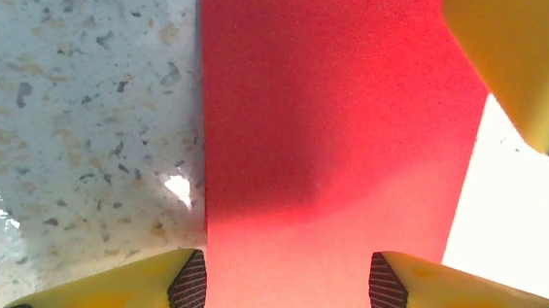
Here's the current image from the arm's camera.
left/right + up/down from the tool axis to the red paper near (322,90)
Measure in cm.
right: 0.8; up: 3.7
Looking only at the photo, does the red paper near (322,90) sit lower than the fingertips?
no
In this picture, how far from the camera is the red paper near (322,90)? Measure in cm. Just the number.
9.7
